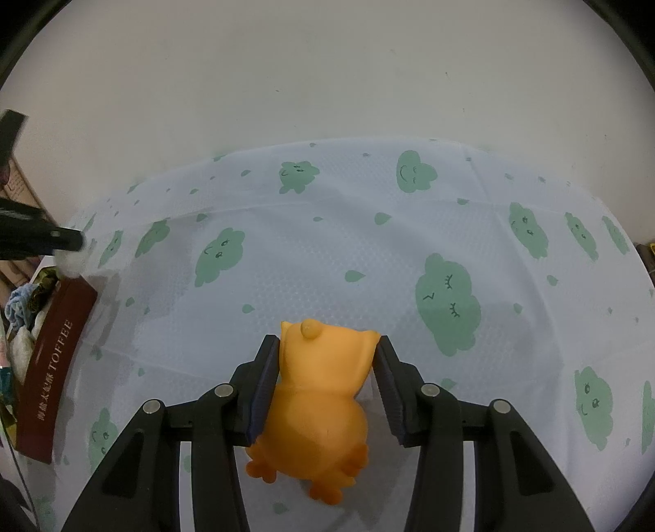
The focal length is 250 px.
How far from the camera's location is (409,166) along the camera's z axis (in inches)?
9.43

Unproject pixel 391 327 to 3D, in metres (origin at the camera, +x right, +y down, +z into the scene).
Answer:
(0.038, 0.029, 0.145)

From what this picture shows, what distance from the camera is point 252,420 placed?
6.5 centimetres

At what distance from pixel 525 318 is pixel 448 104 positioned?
0.822 feet

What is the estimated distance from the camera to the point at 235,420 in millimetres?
64

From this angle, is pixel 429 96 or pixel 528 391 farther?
pixel 429 96

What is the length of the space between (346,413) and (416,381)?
3.0 centimetres

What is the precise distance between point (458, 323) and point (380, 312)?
50 millimetres

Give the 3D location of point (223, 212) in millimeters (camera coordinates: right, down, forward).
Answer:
(-108, -68, 240)

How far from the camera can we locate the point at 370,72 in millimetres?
211

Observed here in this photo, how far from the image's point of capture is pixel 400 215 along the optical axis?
0.655 ft

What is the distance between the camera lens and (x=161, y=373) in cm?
14.2

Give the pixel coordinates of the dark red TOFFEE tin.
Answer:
(53,368)

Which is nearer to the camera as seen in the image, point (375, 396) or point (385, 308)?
point (375, 396)

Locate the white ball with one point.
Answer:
(73, 260)

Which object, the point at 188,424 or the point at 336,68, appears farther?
the point at 336,68

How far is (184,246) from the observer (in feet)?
0.72

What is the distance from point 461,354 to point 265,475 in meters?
0.12

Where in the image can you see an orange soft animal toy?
(319,404)

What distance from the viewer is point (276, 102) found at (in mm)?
252
